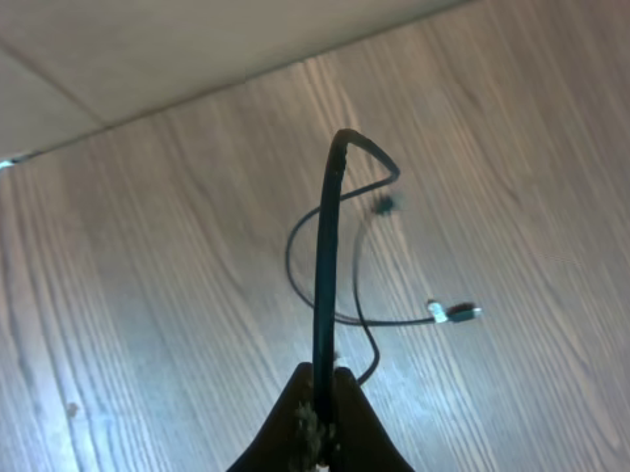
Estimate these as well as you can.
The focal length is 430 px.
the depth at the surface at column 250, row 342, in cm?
40.2 centimeters
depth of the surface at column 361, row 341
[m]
0.405 meters
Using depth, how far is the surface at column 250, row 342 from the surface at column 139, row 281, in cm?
11.8 centimeters
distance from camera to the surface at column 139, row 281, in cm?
40.4 centimeters
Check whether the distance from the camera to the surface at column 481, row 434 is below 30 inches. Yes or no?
yes
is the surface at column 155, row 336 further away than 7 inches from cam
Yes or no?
yes
